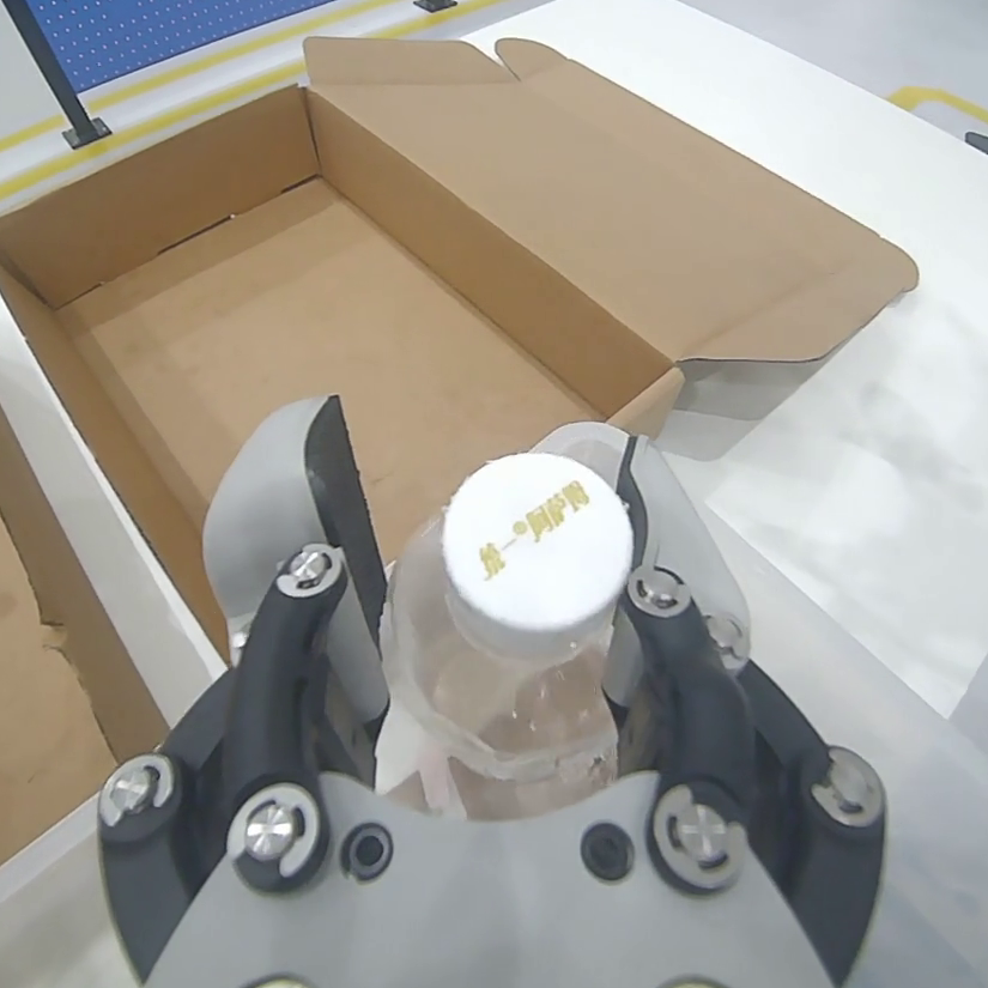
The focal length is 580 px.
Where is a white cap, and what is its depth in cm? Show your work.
Pixel: (538, 533)
Edge pixels: (442, 547), (630, 564)
Apparent span = √((630 - 442)² + (564 - 547)²) = 189 px
Physical span ≈ 3.4 cm
Distance = focal length · physical span / apparent span = 580 · 3.4 / 189 = 10.4 cm
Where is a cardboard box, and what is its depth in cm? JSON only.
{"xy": [458, 243], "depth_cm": 33.6}
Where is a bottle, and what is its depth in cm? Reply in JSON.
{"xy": [505, 591], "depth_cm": 10.1}
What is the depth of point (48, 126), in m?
1.823
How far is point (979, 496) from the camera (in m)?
0.297
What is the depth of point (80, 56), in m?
1.751
